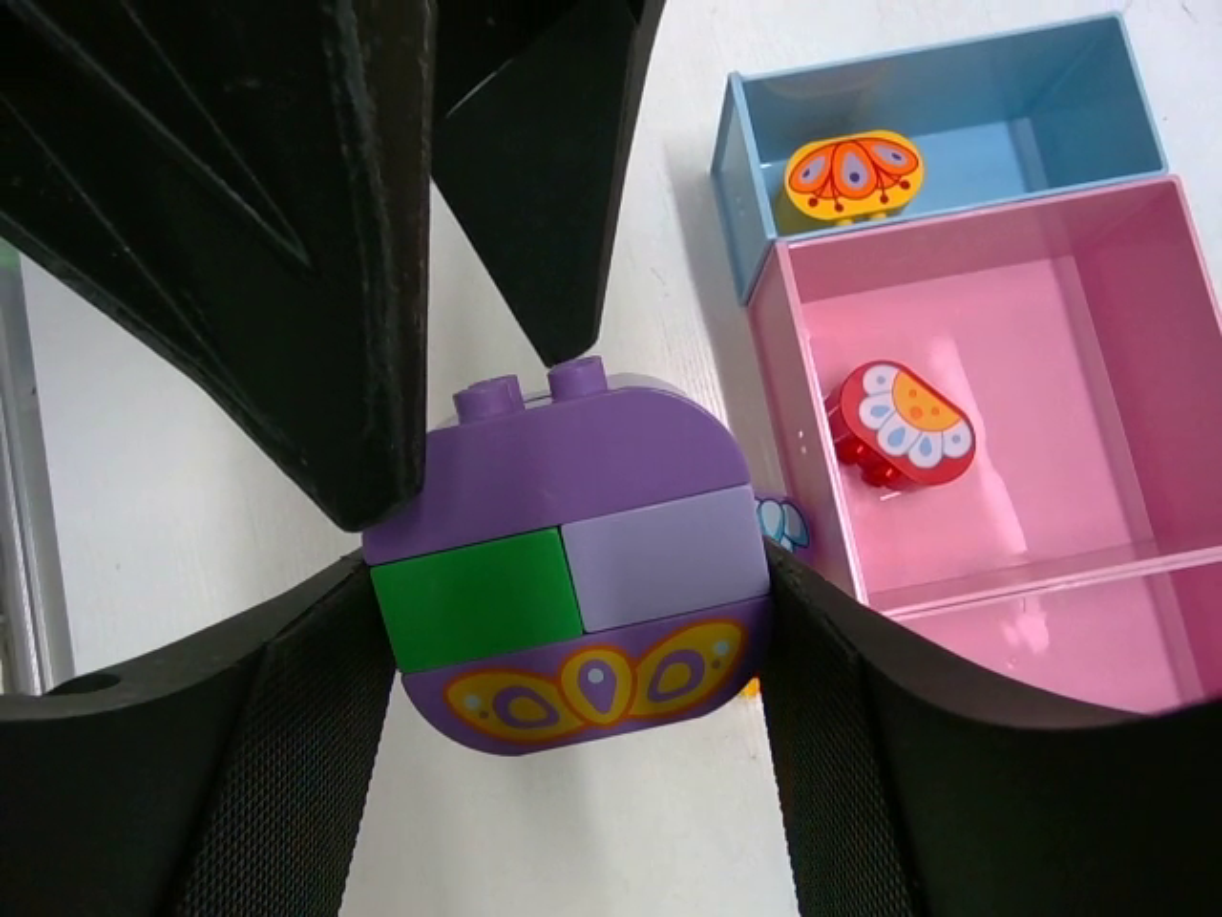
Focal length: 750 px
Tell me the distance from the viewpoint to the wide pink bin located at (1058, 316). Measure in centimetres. ~36 centimetres
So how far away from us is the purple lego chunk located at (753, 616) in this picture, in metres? ~0.12 metres
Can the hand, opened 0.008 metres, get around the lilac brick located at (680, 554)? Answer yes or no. No
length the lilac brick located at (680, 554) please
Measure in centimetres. ~3 centimetres
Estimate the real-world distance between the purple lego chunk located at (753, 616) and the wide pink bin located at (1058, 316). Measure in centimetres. ~32 centimetres
